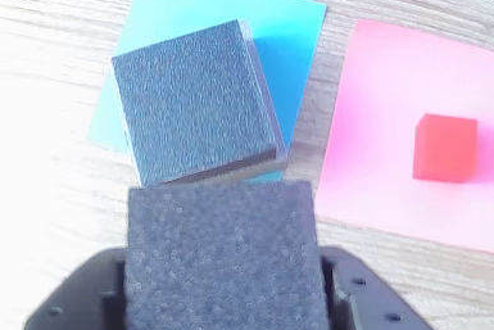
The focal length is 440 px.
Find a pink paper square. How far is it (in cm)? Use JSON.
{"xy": [398, 184], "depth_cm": 30.1}
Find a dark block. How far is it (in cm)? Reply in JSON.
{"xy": [218, 261], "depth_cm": 11.0}
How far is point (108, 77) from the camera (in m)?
0.326
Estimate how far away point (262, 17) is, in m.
0.327
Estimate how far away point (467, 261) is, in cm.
29.2
